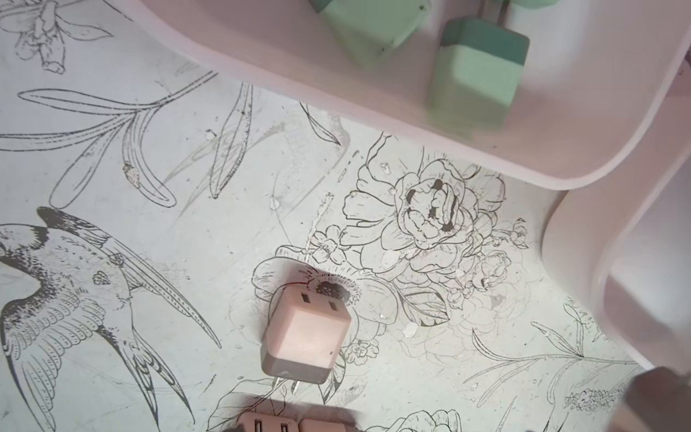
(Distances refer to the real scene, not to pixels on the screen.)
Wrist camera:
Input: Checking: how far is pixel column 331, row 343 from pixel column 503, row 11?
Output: 19.3 cm
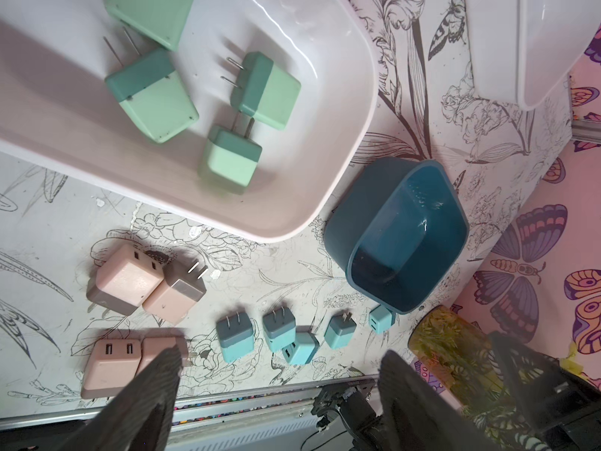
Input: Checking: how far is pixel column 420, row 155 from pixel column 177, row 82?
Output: 33.6 cm
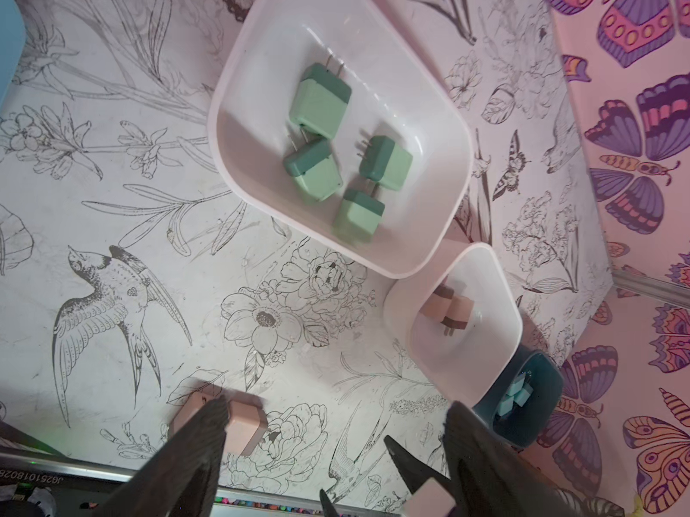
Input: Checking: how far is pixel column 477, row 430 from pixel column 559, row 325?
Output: 78.3 cm
